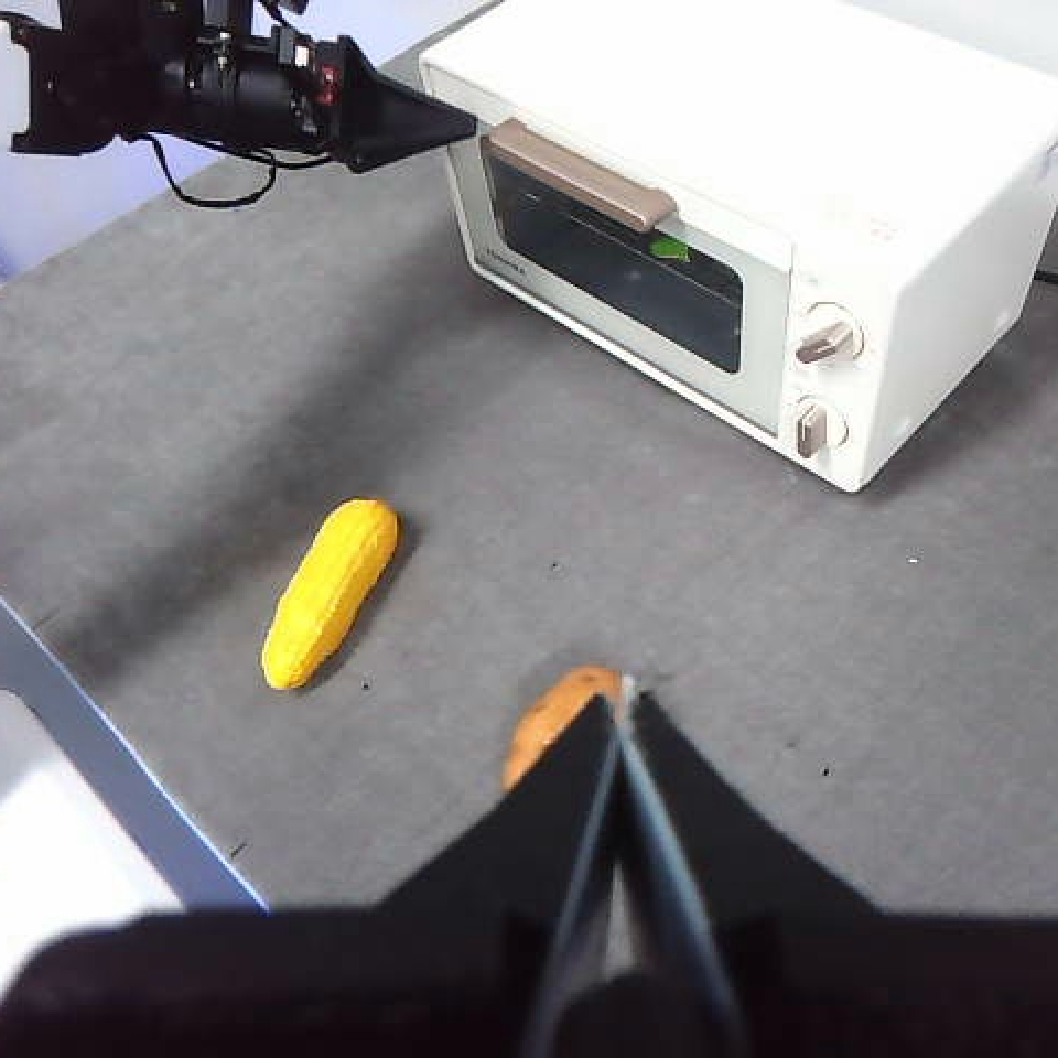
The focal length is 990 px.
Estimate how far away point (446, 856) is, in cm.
8.7
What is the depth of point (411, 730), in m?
0.588
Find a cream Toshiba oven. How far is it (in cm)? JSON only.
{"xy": [783, 221], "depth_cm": 52.5}
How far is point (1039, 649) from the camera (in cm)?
59.5
